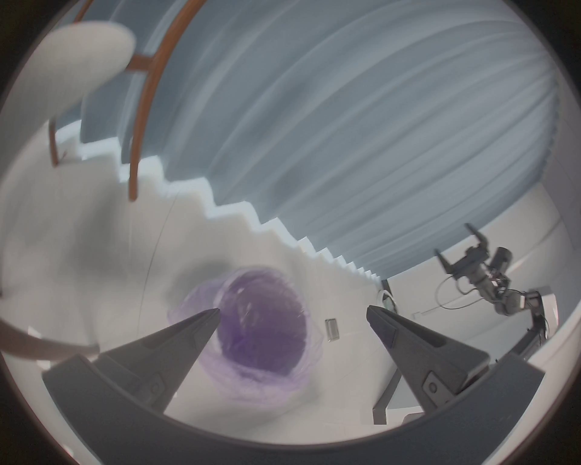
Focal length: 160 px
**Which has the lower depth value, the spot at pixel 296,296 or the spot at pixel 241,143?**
spot at pixel 296,296

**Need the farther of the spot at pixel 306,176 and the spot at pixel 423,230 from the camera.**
spot at pixel 423,230

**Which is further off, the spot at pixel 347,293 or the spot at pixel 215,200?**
spot at pixel 347,293

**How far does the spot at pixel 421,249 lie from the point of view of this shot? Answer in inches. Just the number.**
47.5

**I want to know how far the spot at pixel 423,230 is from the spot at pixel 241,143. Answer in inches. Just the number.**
47.1

